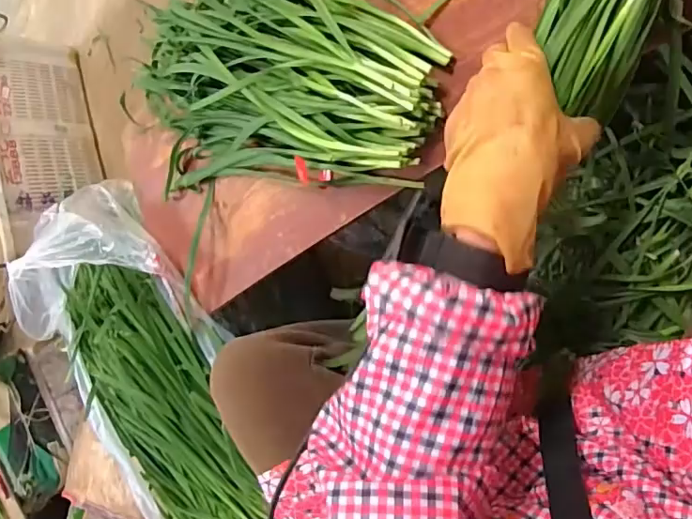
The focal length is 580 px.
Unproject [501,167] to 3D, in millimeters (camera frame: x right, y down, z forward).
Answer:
(88, -53, 317)

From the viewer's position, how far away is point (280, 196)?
22.83 inches

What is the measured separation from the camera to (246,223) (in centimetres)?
61.1

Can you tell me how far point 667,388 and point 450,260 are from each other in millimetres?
184

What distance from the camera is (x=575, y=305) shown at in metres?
0.57

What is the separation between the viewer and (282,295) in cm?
86.6

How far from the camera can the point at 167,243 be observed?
0.70m

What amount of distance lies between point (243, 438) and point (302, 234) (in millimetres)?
205

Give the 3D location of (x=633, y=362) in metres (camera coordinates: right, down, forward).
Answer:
(0.221, 0.084, 0.407)

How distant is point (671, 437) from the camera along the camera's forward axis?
331 millimetres

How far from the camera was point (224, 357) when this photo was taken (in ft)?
1.71

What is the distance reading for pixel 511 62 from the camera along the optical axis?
0.34 meters

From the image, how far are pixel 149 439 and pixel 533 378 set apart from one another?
593mm

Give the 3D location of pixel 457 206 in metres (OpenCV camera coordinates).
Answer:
(0.066, -0.031, 0.334)

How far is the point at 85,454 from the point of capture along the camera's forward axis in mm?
1227

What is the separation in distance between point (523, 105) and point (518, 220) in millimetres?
77
